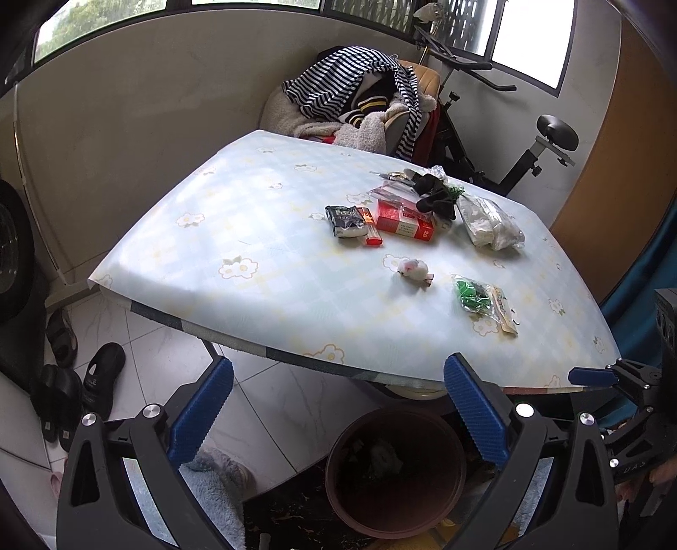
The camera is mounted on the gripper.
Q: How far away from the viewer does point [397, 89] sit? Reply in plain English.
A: Roughly 710 millimetres.
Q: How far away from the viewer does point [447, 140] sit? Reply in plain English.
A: Roughly 1052 millimetres.
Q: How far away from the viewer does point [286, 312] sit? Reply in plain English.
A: Roughly 257 millimetres.
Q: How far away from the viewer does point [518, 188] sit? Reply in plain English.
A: Roughly 1050 millimetres.
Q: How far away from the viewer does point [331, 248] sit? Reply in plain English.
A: Roughly 331 millimetres.
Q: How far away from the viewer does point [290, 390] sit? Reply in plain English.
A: Roughly 672 millimetres.
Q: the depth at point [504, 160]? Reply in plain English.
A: Point [504, 160] sits about 1048 millimetres away.
